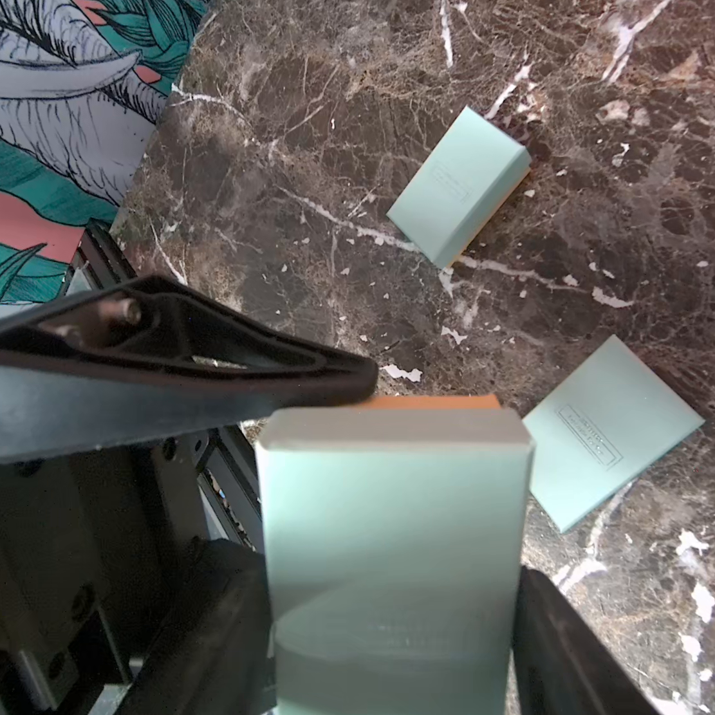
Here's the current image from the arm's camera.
depth from camera for the mint-green lift-off lid at 613,416
(Unit: centimetres)
Answer:
Roughly 20.7 cm.
L/R offset to the mint-green lift-off lid at 613,416 from the tips, in centimetres?
Answer:
For the mint-green lift-off lid at 613,416: 10.9 cm to the right.
